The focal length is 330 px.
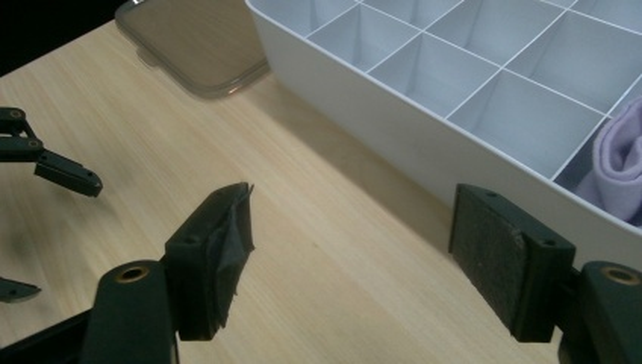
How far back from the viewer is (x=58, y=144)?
293mm

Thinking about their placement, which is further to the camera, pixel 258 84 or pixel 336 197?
pixel 258 84

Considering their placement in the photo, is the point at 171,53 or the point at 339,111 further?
the point at 171,53

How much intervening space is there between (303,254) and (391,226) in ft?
0.198

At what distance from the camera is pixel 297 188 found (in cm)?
24.1

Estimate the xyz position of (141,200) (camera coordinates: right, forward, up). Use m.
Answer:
(-0.137, 0.251, -0.015)

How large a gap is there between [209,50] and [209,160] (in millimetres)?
143

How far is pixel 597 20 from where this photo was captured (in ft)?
0.712

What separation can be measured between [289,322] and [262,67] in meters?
0.230

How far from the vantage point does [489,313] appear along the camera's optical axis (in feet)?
0.602

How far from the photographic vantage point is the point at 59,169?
21.7cm

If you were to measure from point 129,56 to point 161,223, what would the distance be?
8.66 inches

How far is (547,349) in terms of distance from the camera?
0.171m

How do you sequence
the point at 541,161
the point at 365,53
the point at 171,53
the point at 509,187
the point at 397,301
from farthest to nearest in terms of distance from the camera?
the point at 171,53 > the point at 365,53 > the point at 541,161 > the point at 397,301 > the point at 509,187

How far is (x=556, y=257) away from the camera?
65 millimetres

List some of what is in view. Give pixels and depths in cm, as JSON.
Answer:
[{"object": "lilac cloth", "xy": [621, 166], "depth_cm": 15.0}, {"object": "lid", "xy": [193, 46], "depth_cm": 34.7}, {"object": "tray", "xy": [364, 97], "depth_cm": 19.9}]

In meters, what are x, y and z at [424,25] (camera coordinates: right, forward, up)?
(0.102, 0.320, 0.153)

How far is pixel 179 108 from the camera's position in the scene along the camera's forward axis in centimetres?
30.0
